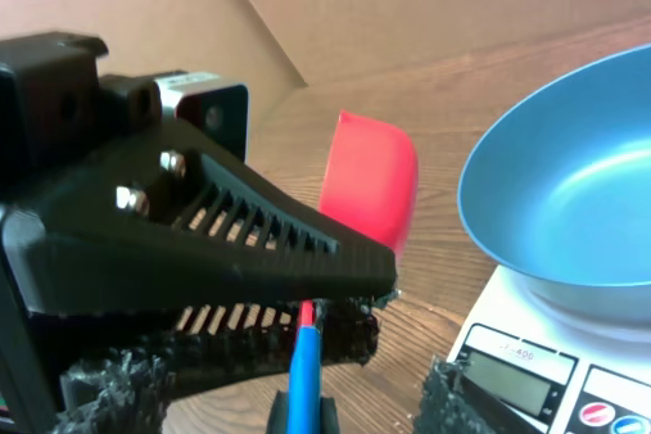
**Question:** To line up sideways with the display, should the gripper move to the left or to the right?
**Answer:** right

**Question:** Is the white scale located at (616, 396) at a distance of more than 9 cm from the gripper's fingertips, in a straight line? True or false?
**Answer:** True

